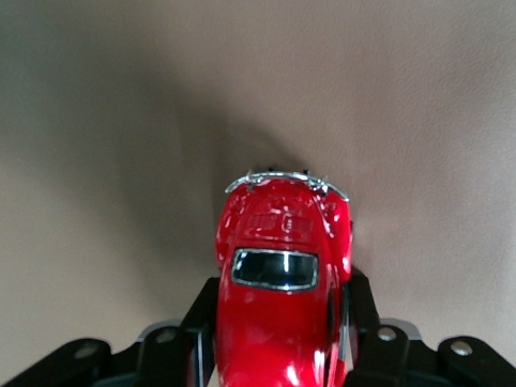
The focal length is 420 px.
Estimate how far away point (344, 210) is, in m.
0.141
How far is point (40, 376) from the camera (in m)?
0.097
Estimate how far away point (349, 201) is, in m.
0.157
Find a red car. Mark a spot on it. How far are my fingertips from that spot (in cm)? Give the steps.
Where the fingertips would meet: pixel (286, 298), depth ~ 16.4 cm
Red car: pixel (284, 232), depth ~ 12.8 cm
Ahead = object depth - fingertip depth = 12.8 - 16.4 = -3.6 cm
Right of the fingertips ~ 0.2 cm
Down from the fingertips ~ -3.4 cm
Straight-line distance = sqrt(ahead**2 + right**2 + down**2) = sqrt((-3.6)**2 + 0.2**2 + (-3.4)**2) = 5.0 cm
